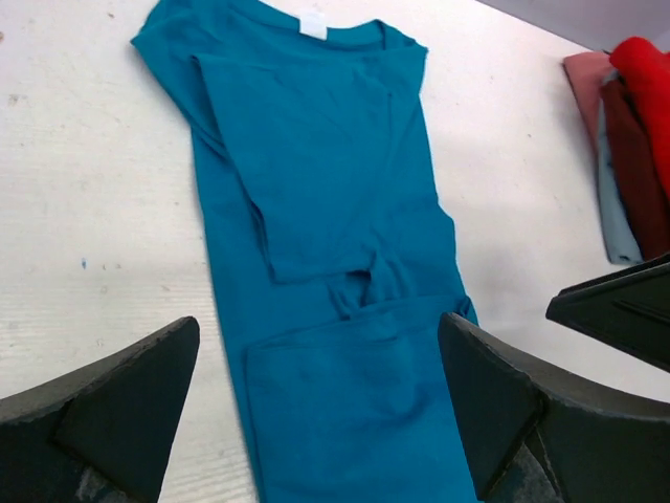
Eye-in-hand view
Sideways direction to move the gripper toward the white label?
left
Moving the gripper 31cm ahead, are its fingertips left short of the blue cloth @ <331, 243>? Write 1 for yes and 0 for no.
0
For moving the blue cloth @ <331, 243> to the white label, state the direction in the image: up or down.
up
